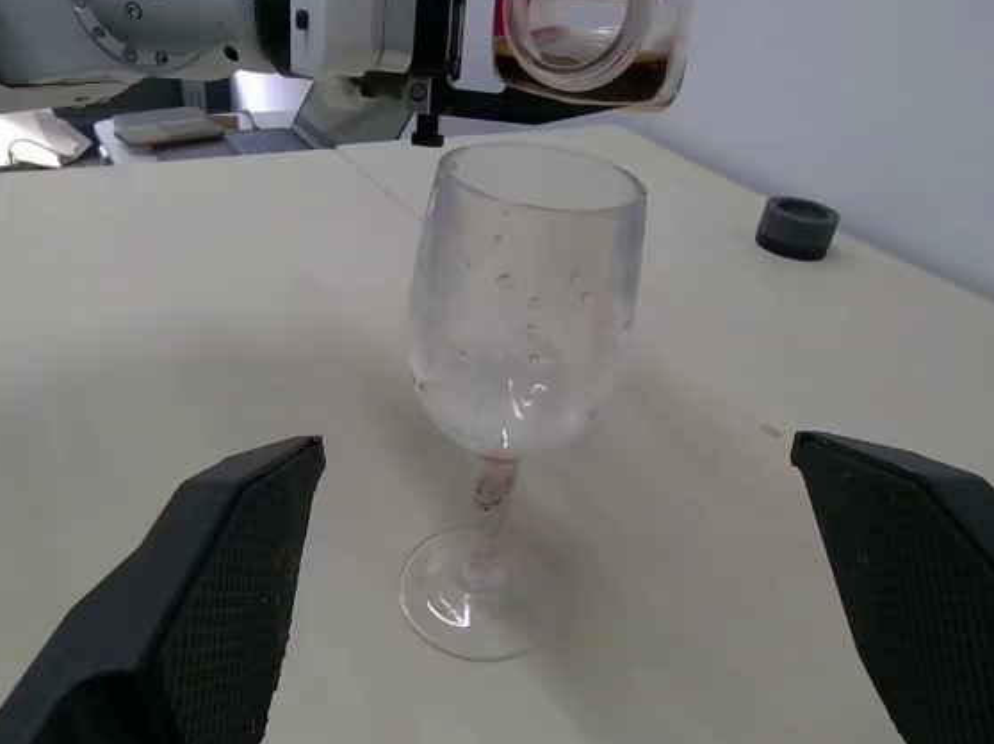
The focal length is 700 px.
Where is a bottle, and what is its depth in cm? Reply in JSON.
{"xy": [608, 57], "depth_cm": 20.3}
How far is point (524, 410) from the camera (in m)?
0.199
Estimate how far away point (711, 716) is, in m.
0.253
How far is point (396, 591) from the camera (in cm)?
28.3
